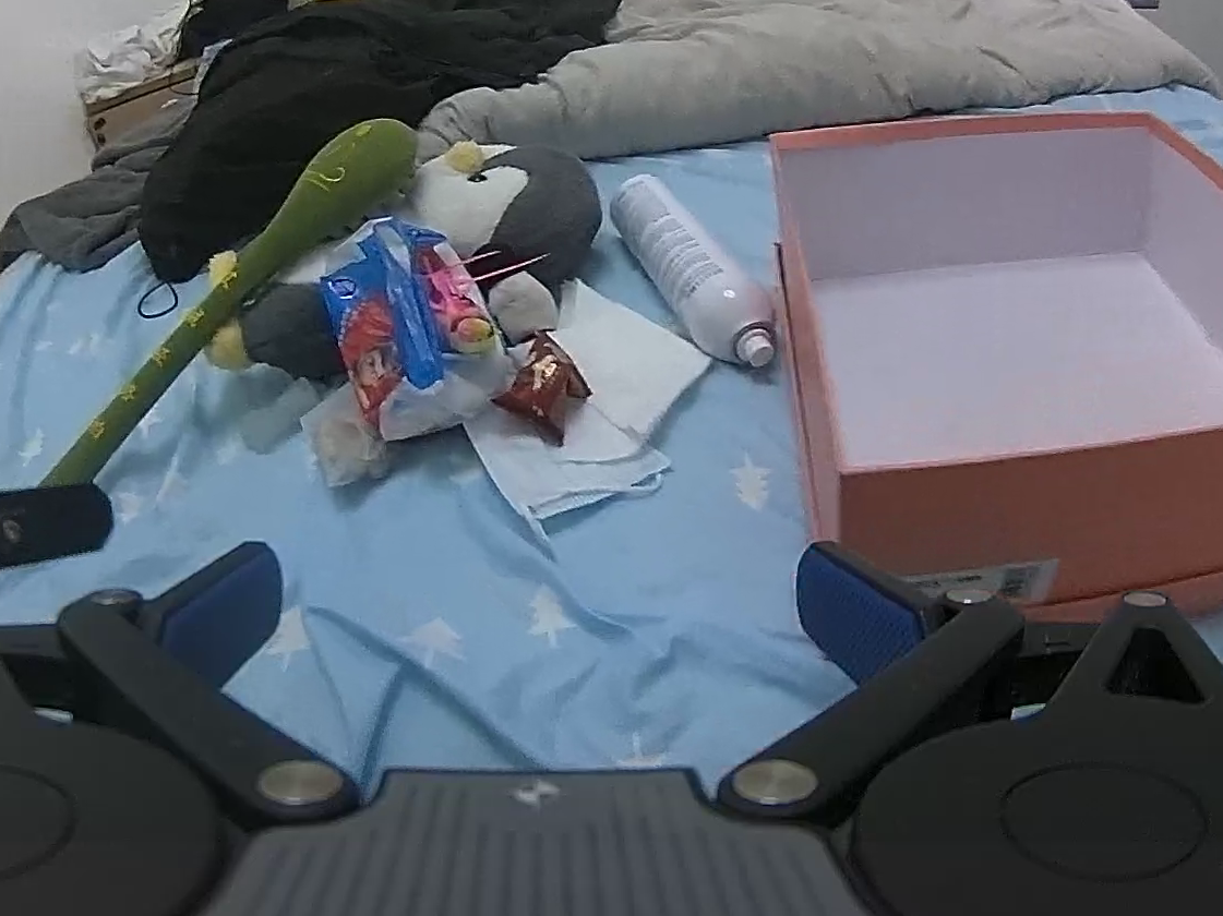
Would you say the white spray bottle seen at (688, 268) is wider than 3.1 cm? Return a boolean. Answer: true
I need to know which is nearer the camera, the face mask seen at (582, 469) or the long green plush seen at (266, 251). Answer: face mask
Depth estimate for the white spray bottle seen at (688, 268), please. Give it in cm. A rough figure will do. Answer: 53
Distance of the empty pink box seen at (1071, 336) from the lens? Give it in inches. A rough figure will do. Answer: 18
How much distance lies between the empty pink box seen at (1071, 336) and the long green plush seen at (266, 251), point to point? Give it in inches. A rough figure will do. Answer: 22
